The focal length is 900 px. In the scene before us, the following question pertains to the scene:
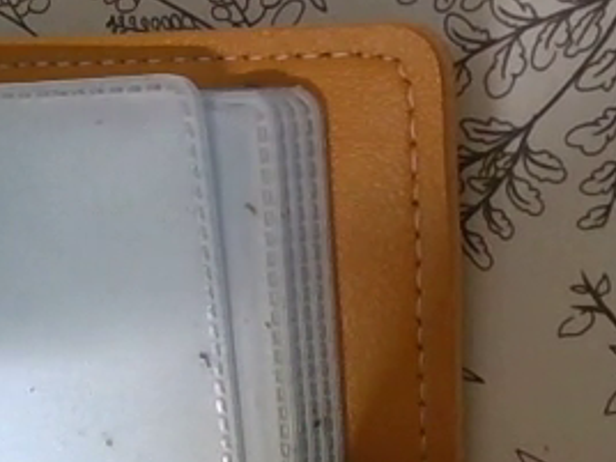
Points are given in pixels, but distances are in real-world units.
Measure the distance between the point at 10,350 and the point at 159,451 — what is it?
22mm

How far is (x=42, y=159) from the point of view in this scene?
98mm

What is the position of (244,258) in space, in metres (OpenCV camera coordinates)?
(-0.006, 0.003, 0.091)

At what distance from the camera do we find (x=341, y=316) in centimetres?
9.3

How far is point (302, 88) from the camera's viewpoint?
8.9cm

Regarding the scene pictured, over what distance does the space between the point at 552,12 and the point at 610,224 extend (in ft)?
0.068

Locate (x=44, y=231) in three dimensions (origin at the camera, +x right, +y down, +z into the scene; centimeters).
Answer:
(-2.9, 0.0, 10.0)

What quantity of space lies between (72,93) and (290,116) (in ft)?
0.079

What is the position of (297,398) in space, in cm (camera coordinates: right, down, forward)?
(-0.1, 1.7, 9.3)

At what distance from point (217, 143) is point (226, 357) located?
0.022 m

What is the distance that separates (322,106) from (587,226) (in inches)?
1.10

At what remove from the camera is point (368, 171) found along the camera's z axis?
8.8 cm

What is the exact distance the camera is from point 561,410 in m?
0.089

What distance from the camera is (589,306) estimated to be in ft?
0.283

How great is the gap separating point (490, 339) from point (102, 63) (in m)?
0.052

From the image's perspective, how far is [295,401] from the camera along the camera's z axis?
3.68 inches

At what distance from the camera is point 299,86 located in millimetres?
89

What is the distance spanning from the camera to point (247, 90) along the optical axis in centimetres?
8.8
